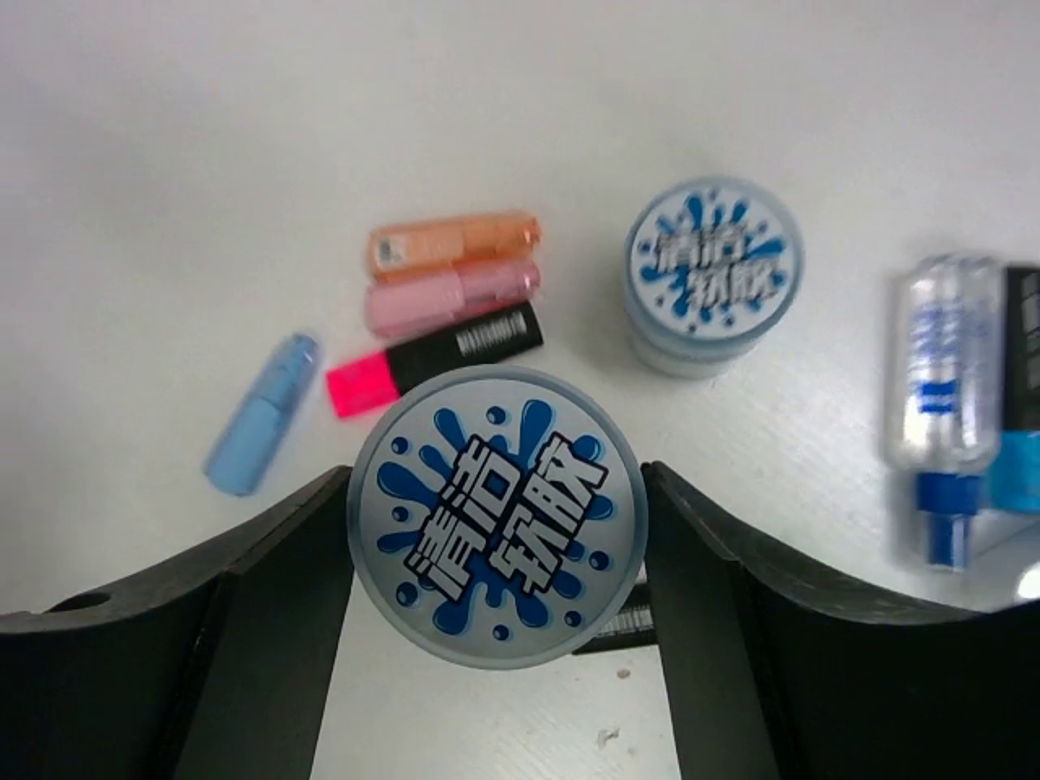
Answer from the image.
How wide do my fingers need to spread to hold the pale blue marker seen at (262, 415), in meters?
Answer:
The pale blue marker seen at (262, 415): about 0.025 meters.
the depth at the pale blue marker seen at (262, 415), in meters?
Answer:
The camera is 0.313 meters from the pale blue marker seen at (262, 415).
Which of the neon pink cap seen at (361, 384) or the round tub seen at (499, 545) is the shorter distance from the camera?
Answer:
Going with the round tub.
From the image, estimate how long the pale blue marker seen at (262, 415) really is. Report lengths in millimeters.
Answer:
Roughly 86 millimeters at its longest.
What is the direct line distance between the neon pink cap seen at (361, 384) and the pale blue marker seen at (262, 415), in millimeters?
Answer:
approx 54 millimeters
